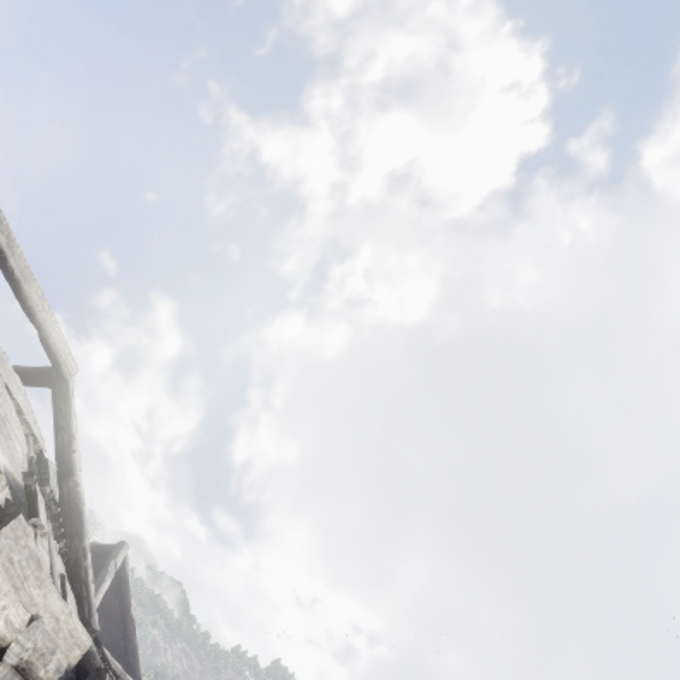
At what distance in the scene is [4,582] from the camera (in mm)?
6078

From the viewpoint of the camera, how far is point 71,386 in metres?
11.6

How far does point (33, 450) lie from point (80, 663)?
3.35 m

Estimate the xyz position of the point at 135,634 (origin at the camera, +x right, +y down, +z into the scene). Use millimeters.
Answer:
(-6292, 8516, 17228)

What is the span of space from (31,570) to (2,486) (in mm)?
1418

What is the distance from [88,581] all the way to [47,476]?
272 cm

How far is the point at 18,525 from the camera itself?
5.91 m

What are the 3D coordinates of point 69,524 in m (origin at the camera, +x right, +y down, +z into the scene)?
(-4.83, 3.11, 9.78)

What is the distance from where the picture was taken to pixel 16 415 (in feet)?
24.2

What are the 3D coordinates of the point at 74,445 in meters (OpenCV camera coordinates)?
(-5.31, 1.96, 10.77)

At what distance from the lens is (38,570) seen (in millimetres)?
6662

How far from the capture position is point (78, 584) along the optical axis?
922 centimetres

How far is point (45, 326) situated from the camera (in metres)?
10.5

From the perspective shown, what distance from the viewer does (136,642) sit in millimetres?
17118

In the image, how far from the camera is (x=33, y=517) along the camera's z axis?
6.51 meters

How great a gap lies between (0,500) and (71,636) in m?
3.61
